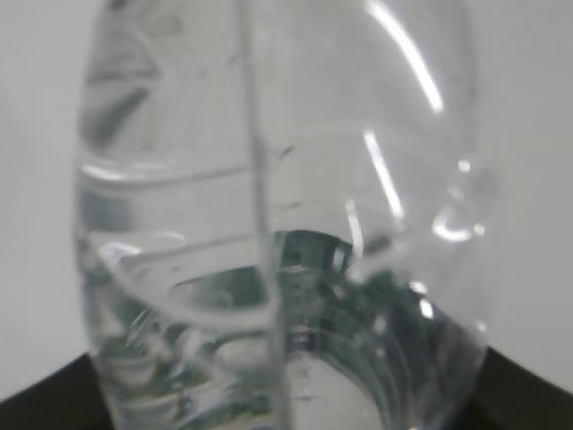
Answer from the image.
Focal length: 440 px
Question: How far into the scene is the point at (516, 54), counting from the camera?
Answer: It's 33.3 centimeters away.

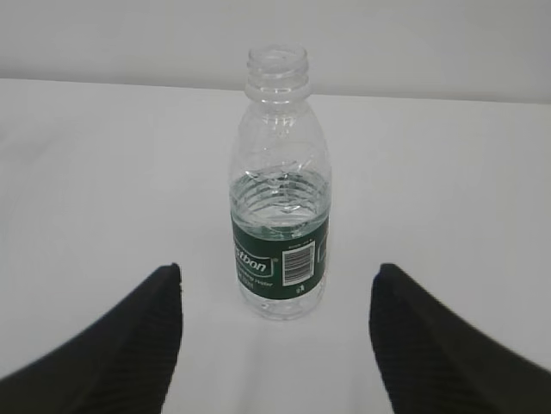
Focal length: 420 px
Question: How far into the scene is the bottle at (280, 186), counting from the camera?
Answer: It's 23.0 centimeters away.

